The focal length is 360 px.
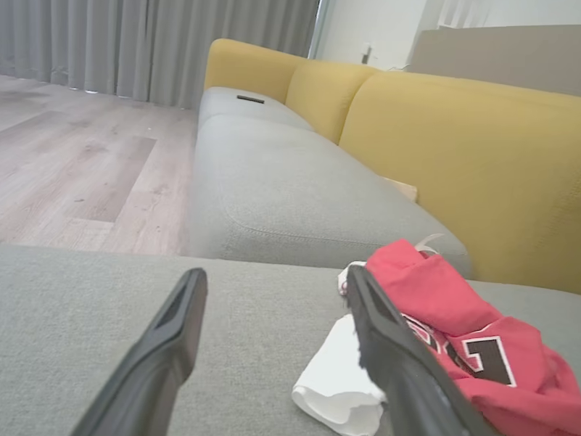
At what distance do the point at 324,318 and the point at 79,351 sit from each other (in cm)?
20.9

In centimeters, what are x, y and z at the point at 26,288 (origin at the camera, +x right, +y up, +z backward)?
(-22.9, -6.0, -28.9)

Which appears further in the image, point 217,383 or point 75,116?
point 75,116

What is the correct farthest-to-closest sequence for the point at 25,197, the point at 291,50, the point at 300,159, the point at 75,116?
1. the point at 291,50
2. the point at 75,116
3. the point at 25,197
4. the point at 300,159

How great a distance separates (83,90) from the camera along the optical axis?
3178mm

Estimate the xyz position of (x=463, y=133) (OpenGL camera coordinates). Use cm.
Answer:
(43.4, 21.1, -92.7)

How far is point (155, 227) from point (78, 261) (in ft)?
2.894

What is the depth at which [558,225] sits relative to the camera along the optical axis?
0.682m

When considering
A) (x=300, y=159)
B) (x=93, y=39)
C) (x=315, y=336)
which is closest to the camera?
(x=315, y=336)

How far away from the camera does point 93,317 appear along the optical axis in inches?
10.70

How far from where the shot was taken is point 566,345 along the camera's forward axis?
401mm

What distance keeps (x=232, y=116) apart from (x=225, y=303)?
47.90 inches

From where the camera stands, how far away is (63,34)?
3.020 meters

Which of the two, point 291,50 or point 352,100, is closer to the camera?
point 352,100

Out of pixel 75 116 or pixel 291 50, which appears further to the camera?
pixel 291 50

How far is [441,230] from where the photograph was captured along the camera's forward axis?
805mm

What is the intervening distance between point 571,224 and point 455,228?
9.58 inches

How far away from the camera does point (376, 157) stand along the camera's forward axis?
4.361ft

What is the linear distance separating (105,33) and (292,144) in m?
2.879

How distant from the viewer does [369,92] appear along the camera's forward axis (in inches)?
58.45

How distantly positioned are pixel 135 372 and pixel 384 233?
66.4 centimetres

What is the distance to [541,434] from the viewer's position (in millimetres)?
229

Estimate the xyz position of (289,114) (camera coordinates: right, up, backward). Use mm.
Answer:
(-5, 560, -1976)
